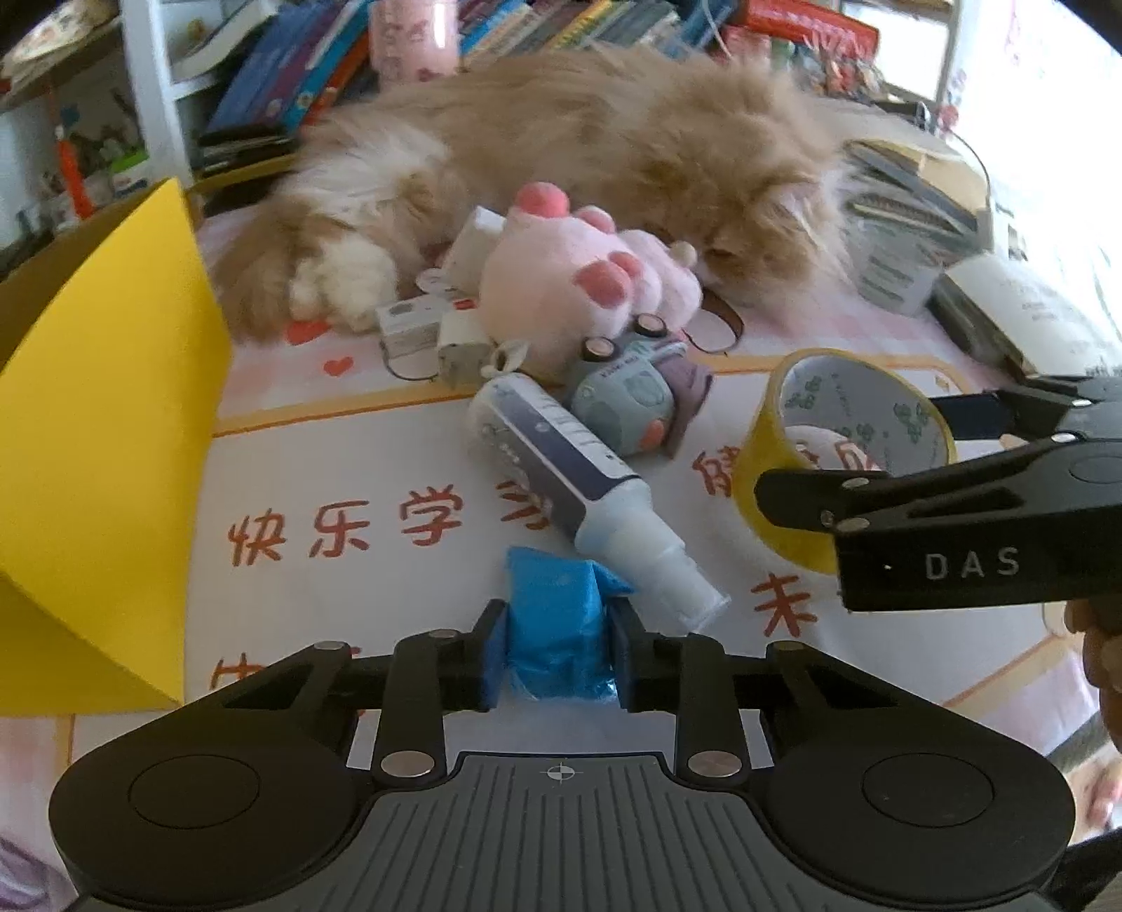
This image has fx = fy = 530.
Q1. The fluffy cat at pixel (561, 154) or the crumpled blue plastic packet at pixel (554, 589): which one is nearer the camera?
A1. the crumpled blue plastic packet

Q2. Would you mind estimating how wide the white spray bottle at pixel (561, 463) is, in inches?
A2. around 1.2 in

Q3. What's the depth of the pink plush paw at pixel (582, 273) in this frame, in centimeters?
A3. around 18.6 cm

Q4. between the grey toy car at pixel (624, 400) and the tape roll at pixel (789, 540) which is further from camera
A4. the grey toy car

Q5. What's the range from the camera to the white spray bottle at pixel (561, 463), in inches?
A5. around 6.8 in

